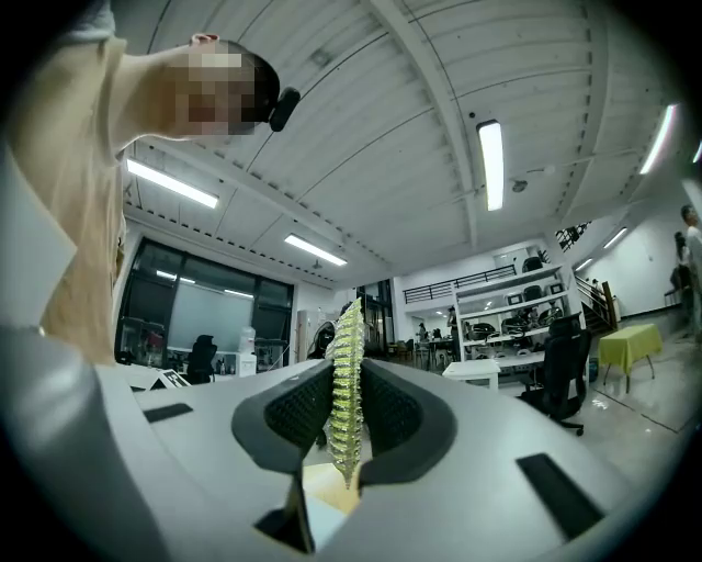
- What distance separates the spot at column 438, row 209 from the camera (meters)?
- From the viewpoint of this photo, the spot at column 438, row 209 is 2.23 meters away.
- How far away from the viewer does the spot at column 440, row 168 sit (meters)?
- The spot at column 440, row 168 lies at roughly 1.58 meters from the camera.
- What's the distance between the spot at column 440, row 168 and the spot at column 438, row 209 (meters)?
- From the spot at column 440, row 168 to the spot at column 438, row 209 it is 0.74 meters.
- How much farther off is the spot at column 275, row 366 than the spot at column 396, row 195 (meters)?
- The depth gap between the spot at column 396, row 195 and the farther spot at column 275, row 366 is 1.55 meters.
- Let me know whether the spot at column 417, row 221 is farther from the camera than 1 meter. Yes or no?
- Yes.
